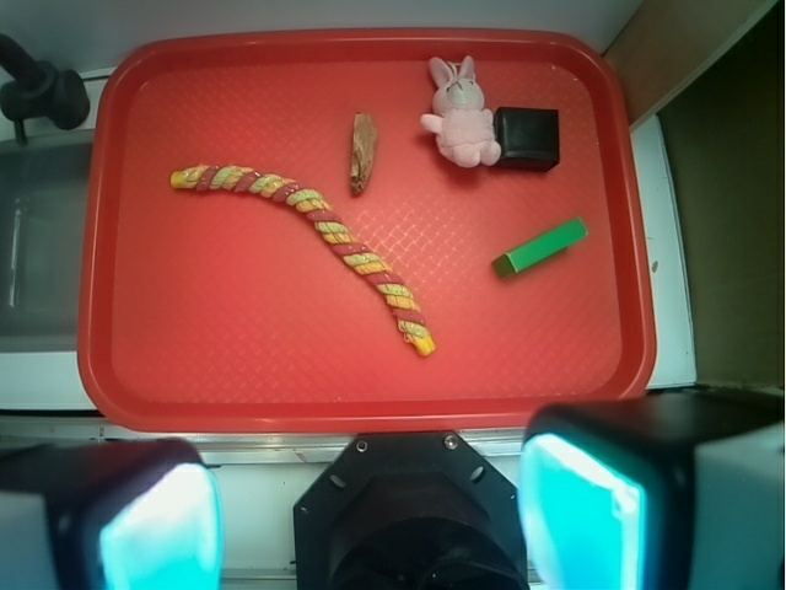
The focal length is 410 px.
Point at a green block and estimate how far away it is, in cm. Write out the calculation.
Pixel: (540, 246)
Endpoints: (495, 272), (584, 225)
Size in the image = √((584 - 495)² + (272 - 225)²) = 101 px
Physical size ≈ 7.0 cm
Distance = focal length × physical size / size in the image = 410 × 7.0 / 101 = 28.4 cm
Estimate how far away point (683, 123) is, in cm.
29.5
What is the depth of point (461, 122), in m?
0.284
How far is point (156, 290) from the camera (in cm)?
28.4
